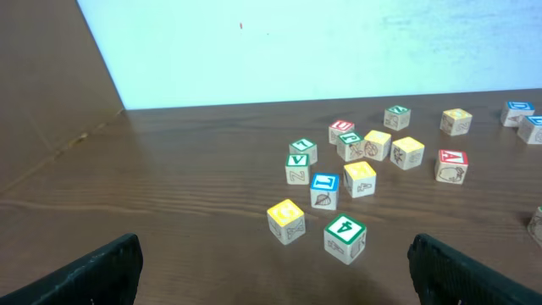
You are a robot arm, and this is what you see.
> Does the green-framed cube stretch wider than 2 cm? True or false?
True
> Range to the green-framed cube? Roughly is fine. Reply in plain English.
26 cm.
